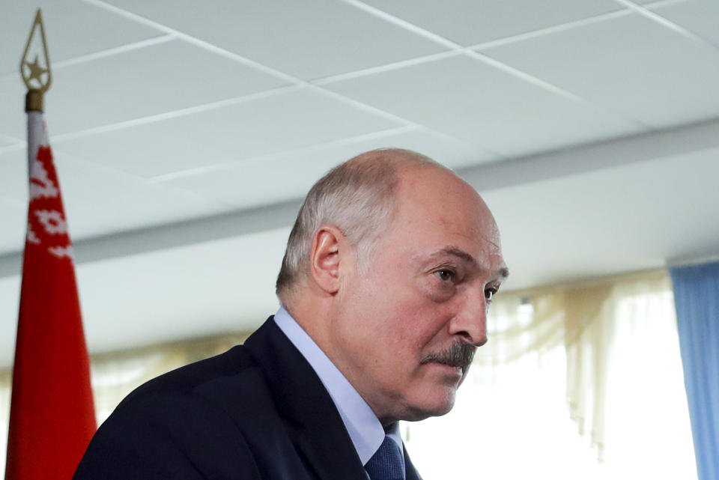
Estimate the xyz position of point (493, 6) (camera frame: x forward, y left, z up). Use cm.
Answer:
(671, -40, 70)

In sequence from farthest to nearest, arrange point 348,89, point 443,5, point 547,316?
point 547,316
point 348,89
point 443,5

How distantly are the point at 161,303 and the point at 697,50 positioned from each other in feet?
19.8

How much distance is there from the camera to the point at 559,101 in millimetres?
8224

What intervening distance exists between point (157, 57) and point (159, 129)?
1.25 metres

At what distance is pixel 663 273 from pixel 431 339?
9.89 meters

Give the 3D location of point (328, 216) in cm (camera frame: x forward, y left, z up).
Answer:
(268, 4, 3)

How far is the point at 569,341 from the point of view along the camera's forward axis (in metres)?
12.7

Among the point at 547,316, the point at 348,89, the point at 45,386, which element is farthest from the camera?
the point at 547,316

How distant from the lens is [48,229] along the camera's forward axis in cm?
512

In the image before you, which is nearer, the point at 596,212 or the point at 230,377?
the point at 230,377

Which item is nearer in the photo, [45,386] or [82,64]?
[45,386]

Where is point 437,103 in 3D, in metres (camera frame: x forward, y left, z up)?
(8.16, -0.28, 0.49)

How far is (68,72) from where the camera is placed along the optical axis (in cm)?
745

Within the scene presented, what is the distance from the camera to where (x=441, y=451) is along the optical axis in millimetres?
13203

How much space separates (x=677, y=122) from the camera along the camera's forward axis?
8.78 metres

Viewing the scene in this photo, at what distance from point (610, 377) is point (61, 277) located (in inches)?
296

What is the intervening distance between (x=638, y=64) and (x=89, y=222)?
12.5 ft

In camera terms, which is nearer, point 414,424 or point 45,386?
point 45,386

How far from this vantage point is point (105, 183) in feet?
31.3

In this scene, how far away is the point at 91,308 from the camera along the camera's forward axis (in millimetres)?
12987

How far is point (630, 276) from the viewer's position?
12411 mm

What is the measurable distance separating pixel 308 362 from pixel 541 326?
1050 cm
